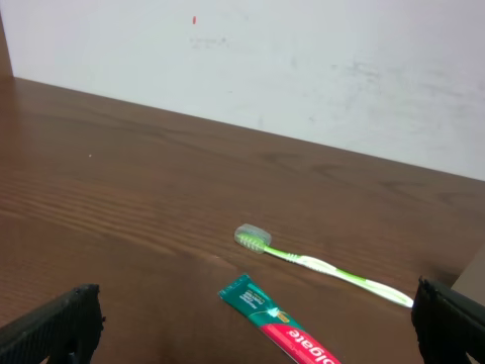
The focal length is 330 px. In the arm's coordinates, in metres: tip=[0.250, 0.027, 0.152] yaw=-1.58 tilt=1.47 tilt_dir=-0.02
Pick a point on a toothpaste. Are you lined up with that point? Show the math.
Toothpaste: pixel (243, 294)
Spot straight below the gripper: below the image
Gap right in the image ≈ 0.024 m
Gap up in the image ≈ 0.131 m
Image right, in the arm's axes = (cos(yaw), sin(yaw)) = (cos(-1.58), sin(-1.58)) = (-0.009, -1.000)
Image up, in the arm's axes = (-sin(yaw), cos(yaw)) = (1.000, -0.009)
Move = gap right × image right + gap up × image up = 0.024 × (-0.009, -1.000) + 0.131 × (1.000, -0.009) = (0.131, -0.025) m
New position = tip + move = (0.250, 0.027) + (0.131, -0.025) = (0.381, 0.002) m
Distance to move = √(0.131² + (-0.025)²) = 0.133 m
Lined up (within 0.02 m)? 0.133 ≥ 0.02, so no
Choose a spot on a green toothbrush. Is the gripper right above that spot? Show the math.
Green toothbrush: pixel (252, 237)
Spot straight below the gripper: below the image
Gap right in the image ≈ 0.031 m
Gap up in the image ≈ 0.207 m
Image right, in the arm's axes = (cos(yaw), sin(yaw)) = (cos(-1.58), sin(-1.58)) = (-0.009, -1.000)
Image up, in the arm's axes = (-sin(yaw), cos(yaw)) = (1.000, -0.009)
Move = gap right × image right + gap up × image up = 0.031 × (-0.009, -1.000) + 0.207 × (1.000, -0.009) = (0.207, -0.033) m
New position = tip + move = (0.250, 0.027) + (0.207, -0.033) = (0.457, -0.006) m
Distance to move = √(0.207² + (-0.033)²) = 0.210 m
Lined up (within 0.02 m)? 0.210 ≥ 0.02, so no
